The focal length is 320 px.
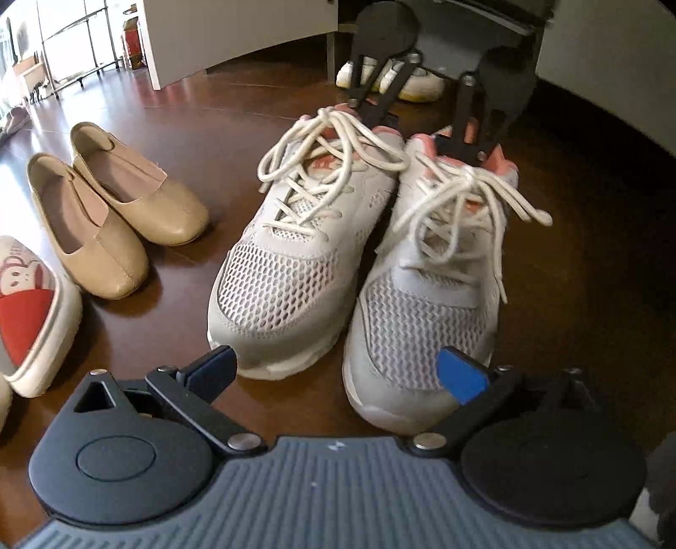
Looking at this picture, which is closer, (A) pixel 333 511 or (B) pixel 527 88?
(A) pixel 333 511

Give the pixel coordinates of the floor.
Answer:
(236, 114)

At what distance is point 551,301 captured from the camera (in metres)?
0.247

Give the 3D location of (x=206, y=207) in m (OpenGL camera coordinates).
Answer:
(-0.148, 0.083, -0.324)

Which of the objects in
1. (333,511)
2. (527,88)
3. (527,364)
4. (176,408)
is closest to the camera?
(333,511)

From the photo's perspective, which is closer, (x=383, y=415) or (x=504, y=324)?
(x=383, y=415)

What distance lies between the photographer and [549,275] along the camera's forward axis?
266 millimetres

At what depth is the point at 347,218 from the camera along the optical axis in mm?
188

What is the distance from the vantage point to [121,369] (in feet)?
0.668

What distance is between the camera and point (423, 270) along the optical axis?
17.4 centimetres

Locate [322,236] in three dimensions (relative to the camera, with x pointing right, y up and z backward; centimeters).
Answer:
(-1.0, 2.6, -18.2)

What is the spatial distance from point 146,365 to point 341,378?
0.498 feet

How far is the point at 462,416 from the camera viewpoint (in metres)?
0.071

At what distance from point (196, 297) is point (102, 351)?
0.338 ft

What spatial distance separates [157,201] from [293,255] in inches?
7.26

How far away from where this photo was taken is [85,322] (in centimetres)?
22.9

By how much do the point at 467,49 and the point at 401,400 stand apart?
219mm

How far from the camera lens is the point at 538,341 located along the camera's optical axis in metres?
0.224
